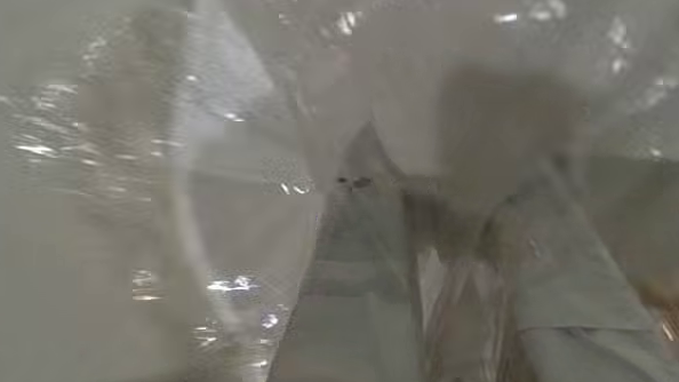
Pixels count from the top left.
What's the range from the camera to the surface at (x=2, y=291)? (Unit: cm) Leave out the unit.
28.7
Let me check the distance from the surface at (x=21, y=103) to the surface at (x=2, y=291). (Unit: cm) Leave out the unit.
7.8
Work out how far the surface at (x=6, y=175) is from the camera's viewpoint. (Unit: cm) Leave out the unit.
26.6
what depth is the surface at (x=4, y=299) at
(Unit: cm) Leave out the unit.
28.8
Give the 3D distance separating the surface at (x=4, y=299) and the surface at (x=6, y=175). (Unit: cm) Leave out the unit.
5.2
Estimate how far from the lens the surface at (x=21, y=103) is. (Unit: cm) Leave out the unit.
25.2
